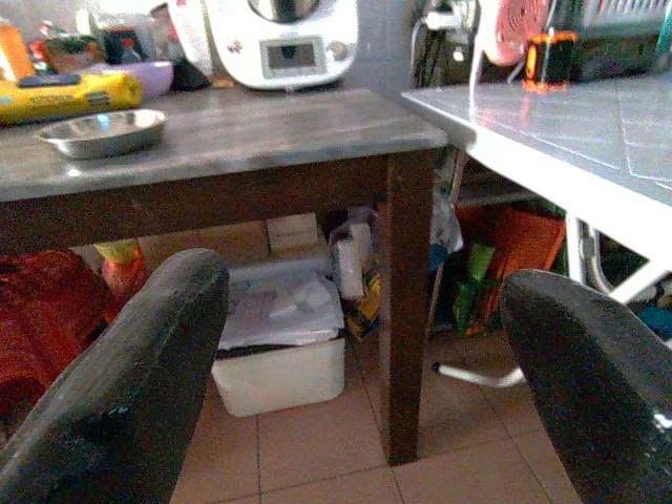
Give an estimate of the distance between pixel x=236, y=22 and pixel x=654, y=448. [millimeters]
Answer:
897 mm
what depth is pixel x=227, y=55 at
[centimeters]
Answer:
78.0 cm
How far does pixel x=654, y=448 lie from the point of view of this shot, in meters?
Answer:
0.057 m
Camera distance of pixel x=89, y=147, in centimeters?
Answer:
47.6 cm
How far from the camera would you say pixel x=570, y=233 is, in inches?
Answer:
26.2 in
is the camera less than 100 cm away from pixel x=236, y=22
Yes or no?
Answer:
yes
